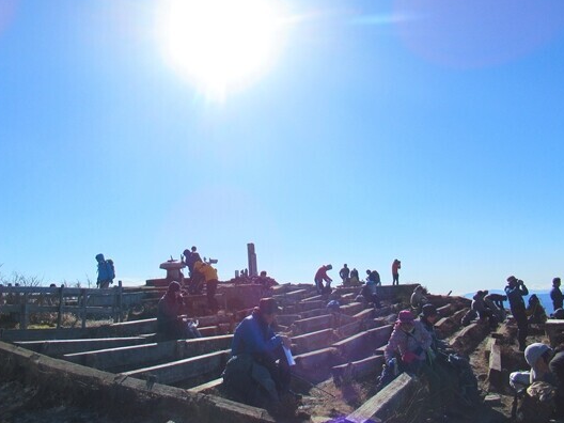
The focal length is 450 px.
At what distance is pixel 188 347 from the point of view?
8.15 m

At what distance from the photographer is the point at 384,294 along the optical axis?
71.1 feet

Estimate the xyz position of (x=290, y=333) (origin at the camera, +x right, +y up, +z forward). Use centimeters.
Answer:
(19, -301, 1098)

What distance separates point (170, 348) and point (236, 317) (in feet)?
13.7

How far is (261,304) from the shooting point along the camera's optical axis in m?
5.80

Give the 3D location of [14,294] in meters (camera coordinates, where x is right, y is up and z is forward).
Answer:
(-6.50, -2.02, 10.78)

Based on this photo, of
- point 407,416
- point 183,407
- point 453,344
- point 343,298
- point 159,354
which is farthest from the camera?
point 343,298

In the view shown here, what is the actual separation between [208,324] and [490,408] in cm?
675

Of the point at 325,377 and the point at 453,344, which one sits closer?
the point at 325,377

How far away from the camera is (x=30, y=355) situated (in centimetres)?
600

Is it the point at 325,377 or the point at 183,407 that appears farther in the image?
the point at 325,377

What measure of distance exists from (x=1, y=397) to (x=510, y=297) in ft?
38.4

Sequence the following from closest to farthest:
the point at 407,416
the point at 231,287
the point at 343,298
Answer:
the point at 407,416, the point at 231,287, the point at 343,298

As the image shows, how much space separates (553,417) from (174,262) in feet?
42.9

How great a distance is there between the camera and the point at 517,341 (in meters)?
12.2

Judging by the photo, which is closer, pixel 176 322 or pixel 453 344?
pixel 176 322

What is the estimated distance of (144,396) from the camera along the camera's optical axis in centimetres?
489

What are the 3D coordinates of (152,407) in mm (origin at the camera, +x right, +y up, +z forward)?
(-1395, -2112, 4812)

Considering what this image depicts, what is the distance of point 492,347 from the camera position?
418 inches

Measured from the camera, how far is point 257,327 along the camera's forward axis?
18.9 feet

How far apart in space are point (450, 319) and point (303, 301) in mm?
5041

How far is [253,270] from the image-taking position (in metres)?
23.3

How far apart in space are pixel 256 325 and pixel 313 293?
1398 centimetres
